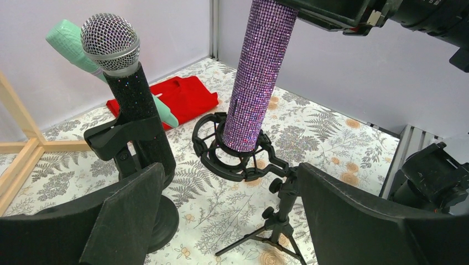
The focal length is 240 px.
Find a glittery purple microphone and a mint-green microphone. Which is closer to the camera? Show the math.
Glittery purple microphone: pixel (272, 17), depth ≈ 18.8 cm
Mint-green microphone: pixel (64, 35), depth ≈ 28.6 cm
Comparison: 18.8 < 28.6
Closer to the camera: glittery purple microphone
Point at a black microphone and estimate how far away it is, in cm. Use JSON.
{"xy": [109, 38], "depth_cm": 20.8}
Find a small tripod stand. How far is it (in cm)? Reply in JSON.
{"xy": [277, 224], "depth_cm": 34.2}
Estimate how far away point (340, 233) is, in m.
0.090
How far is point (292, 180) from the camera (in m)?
0.274
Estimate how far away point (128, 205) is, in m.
0.097
